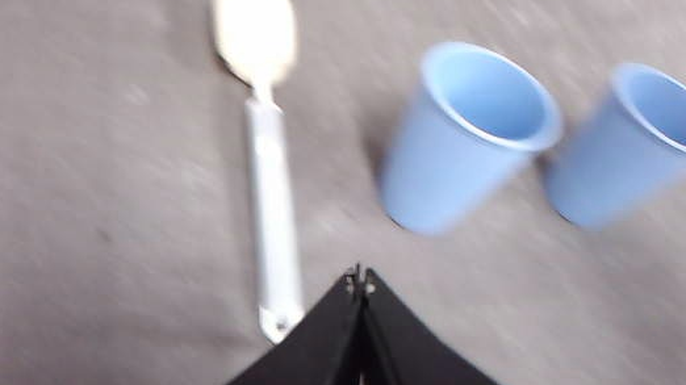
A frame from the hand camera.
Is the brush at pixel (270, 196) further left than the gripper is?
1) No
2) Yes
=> 2) Yes
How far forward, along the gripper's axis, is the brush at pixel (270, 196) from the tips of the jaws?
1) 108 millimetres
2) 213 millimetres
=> 2) 213 millimetres
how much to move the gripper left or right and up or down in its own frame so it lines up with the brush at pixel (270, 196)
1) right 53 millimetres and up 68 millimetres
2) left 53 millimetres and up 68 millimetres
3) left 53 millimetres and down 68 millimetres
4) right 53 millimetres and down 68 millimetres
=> 3) left 53 millimetres and down 68 millimetres
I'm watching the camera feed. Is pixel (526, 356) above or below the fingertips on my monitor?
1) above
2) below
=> 2) below
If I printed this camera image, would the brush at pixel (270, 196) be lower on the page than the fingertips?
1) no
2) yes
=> 1) no
